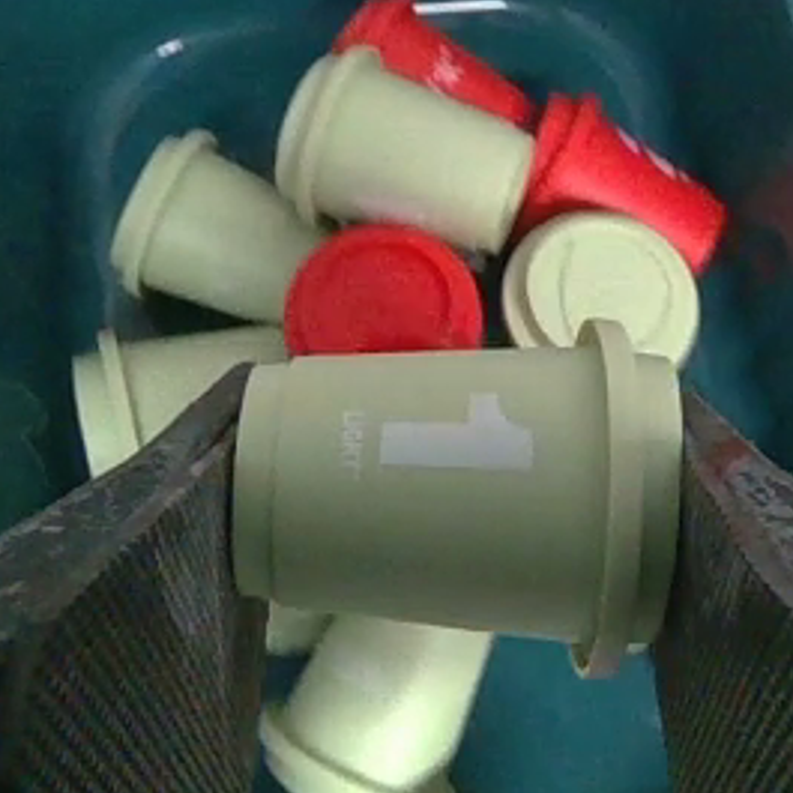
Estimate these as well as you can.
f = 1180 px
camera to the cup located at (372,145) distance pls
Give it in millimeters.
about 218 mm
What is the longest measurement of the cup located at (372,145) (millimeters)?
about 47 mm
Does a 16 mm opening suffice to grasp the cup located at (372,145) across its width?
no
